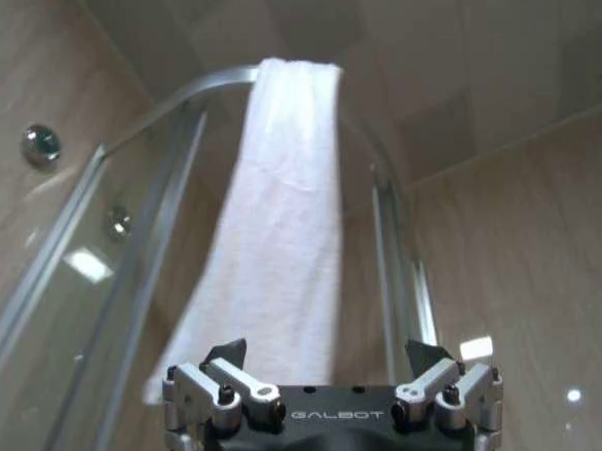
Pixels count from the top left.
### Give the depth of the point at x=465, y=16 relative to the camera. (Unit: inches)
44.7 in

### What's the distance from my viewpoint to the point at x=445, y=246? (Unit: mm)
1328 mm

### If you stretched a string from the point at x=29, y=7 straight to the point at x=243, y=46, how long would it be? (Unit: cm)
65.1 cm

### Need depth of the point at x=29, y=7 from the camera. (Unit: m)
1.052 m

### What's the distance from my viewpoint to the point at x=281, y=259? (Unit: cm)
52.2 cm

